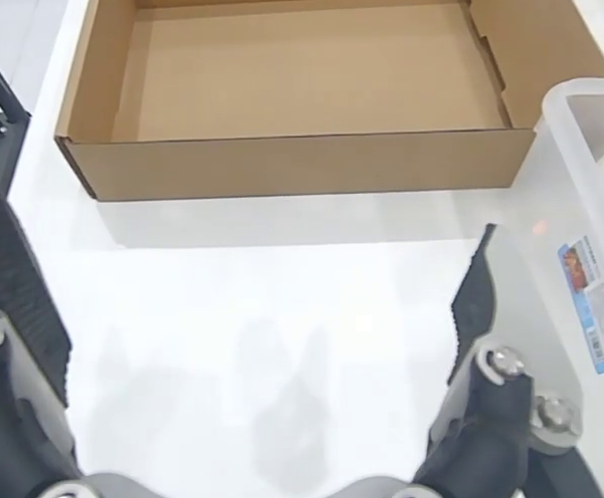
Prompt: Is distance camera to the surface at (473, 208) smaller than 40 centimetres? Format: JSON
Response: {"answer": true}

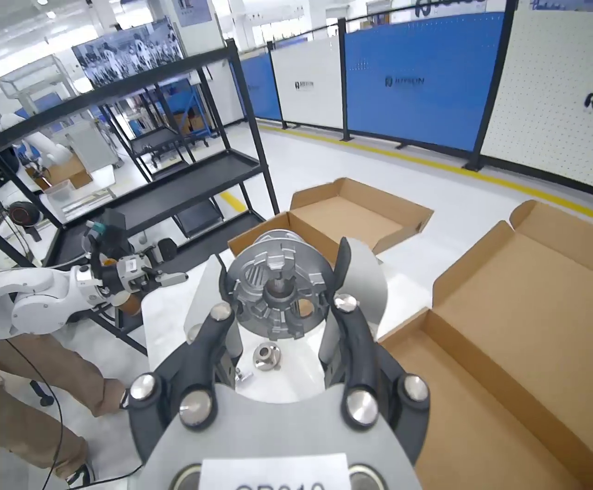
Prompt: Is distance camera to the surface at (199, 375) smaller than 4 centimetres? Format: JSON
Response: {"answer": false}

